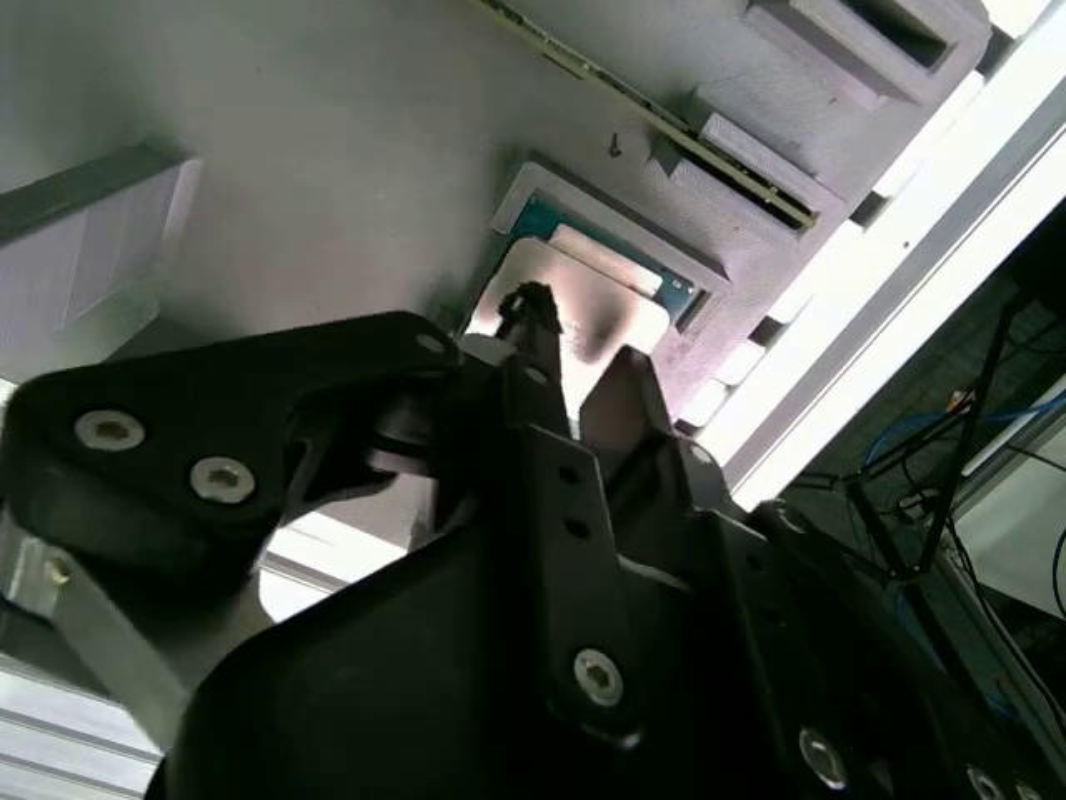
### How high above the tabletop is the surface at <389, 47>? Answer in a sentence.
Its height is 0 millimetres.

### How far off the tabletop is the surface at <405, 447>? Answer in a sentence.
It's 77 millimetres up.

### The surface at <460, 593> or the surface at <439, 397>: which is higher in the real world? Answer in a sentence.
The surface at <460, 593> is higher.

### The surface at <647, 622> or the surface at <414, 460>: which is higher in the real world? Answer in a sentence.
It's the surface at <647, 622>.

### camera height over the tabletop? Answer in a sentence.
The camera is at 162 millimetres.

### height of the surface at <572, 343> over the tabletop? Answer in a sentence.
Its height is 19 millimetres.

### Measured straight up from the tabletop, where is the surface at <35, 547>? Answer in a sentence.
Its height is 116 millimetres.

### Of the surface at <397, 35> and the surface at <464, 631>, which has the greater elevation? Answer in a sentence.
The surface at <464, 631> is higher.

